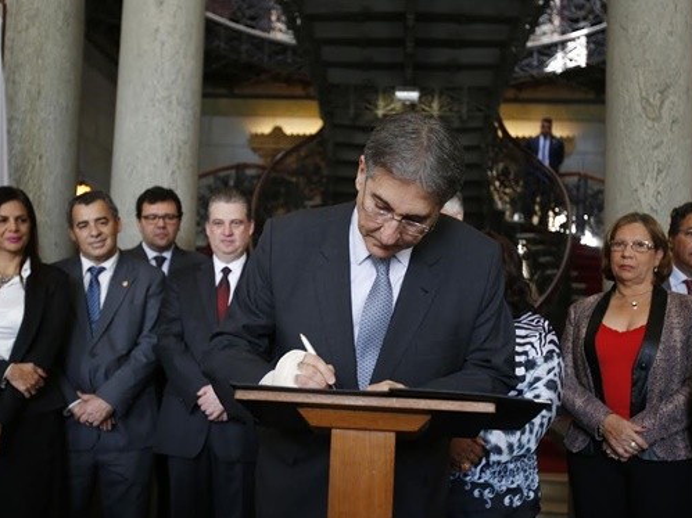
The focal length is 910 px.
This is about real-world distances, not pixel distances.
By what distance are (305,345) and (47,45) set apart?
153 inches

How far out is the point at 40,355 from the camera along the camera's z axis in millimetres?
3446

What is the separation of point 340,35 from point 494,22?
5.32 feet

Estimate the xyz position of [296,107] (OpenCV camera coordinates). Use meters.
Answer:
(-0.88, -2.68, 16.15)

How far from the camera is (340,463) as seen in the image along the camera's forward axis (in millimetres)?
1748

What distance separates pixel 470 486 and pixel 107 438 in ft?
5.46

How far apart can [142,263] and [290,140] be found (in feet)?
40.2

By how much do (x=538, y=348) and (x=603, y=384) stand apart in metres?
0.70

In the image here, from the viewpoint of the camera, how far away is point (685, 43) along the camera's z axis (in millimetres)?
5253

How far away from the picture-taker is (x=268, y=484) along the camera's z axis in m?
2.05

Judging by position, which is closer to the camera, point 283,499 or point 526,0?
point 283,499

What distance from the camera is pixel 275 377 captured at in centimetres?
184

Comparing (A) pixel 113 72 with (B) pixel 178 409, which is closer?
(B) pixel 178 409

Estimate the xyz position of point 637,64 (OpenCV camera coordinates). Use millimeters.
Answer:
(1669, -1116, 5238)

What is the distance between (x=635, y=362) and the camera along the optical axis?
3226 mm

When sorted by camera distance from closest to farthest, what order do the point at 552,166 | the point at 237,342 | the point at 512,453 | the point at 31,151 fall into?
the point at 237,342 → the point at 512,453 → the point at 31,151 → the point at 552,166

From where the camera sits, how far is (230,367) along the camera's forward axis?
6.58 feet

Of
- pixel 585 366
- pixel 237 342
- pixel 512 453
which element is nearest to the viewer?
pixel 237 342

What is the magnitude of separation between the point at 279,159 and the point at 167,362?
22.7ft

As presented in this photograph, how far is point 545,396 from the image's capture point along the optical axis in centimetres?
267

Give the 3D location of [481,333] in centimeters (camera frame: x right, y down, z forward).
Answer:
(32, 17, 213)

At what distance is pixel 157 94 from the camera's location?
554cm

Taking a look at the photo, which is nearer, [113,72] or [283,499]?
[283,499]
